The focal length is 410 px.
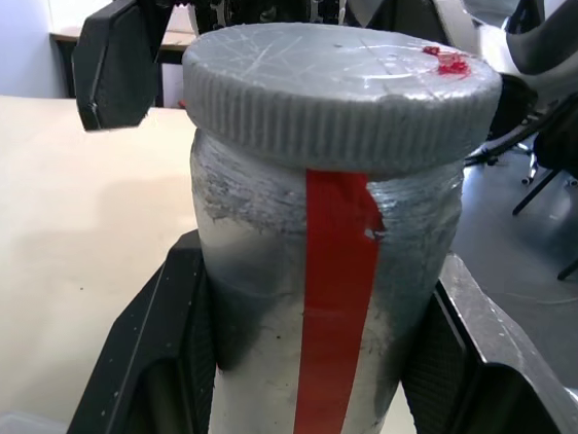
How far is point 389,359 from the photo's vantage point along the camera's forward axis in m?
0.07

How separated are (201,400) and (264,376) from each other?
1.1 centimetres

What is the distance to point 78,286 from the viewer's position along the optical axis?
10.84 inches

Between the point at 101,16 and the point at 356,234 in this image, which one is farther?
the point at 101,16

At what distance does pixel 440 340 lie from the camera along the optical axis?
66 millimetres

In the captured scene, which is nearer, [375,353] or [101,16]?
[375,353]

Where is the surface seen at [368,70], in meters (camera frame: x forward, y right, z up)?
(0.061, 0.012, 0.022)

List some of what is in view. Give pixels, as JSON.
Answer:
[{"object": "lid", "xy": [340, 86]}]

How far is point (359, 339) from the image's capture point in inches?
2.54

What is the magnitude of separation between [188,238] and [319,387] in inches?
1.46

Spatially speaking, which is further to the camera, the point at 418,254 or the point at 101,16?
the point at 101,16

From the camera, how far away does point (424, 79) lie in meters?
0.06

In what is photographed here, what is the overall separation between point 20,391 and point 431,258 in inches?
9.06

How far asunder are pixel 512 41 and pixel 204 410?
1.063ft

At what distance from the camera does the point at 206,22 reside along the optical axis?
131 millimetres

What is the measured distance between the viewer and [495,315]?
0.07 metres

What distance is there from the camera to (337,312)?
61mm

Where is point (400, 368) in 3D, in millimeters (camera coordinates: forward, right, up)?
(76, 21, -28)
